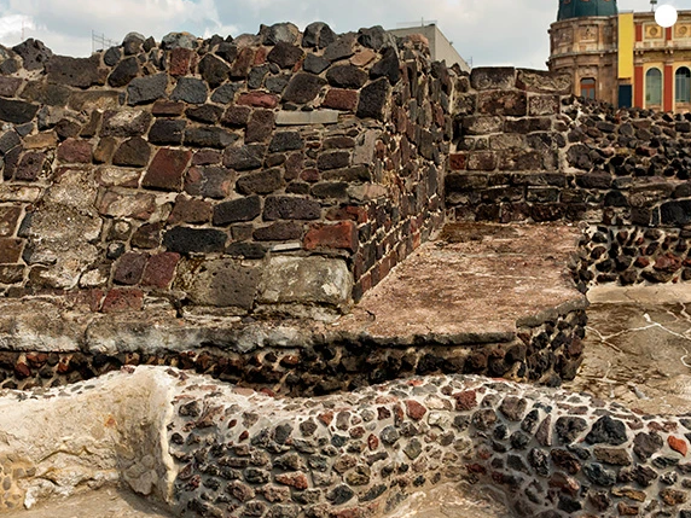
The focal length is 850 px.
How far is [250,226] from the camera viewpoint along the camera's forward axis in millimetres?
5027

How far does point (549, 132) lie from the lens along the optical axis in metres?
8.42

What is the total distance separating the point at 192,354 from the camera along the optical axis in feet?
15.2

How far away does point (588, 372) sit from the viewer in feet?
17.2

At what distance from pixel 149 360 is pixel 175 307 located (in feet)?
1.16

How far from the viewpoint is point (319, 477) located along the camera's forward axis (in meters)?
3.28

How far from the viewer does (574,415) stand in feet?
11.0

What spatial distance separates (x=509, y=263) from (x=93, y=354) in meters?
3.09

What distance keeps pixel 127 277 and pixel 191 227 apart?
0.48 metres

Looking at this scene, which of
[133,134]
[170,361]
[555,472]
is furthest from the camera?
[133,134]

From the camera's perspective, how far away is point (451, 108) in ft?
27.7

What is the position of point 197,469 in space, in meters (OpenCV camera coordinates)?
(-0.59, 0.84, 3.38)

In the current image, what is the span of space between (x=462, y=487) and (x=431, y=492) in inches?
5.0

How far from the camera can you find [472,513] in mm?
3405

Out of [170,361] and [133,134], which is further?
[133,134]

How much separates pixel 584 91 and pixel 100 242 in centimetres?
4015

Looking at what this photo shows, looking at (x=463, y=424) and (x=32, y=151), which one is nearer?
(x=463, y=424)

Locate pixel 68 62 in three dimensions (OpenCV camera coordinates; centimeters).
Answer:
(-194, -138, 580)

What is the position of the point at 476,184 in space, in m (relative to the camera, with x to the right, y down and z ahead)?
(1.26, -0.73, 8.35)

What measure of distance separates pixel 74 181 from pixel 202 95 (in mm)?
1004

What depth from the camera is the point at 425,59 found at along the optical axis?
7149 mm

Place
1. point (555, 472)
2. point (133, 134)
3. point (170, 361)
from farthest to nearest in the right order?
point (133, 134) → point (170, 361) → point (555, 472)
